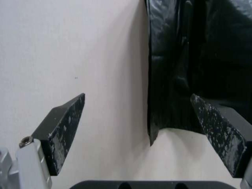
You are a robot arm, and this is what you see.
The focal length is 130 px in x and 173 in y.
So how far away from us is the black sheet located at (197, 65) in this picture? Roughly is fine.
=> Along the camera's viewing axis, the black sheet located at (197, 65) is 33 centimetres out.
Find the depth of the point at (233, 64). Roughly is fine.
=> Measured from the camera, the point at (233, 64) is 30 centimetres away.
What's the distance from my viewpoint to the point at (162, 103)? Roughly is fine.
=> In this image, the depth of the point at (162, 103) is roughly 33 centimetres.
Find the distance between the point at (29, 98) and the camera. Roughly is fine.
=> In this image, the depth of the point at (29, 98) is roughly 37 centimetres.
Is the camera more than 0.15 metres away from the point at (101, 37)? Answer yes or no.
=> yes
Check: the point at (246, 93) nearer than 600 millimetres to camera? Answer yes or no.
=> yes
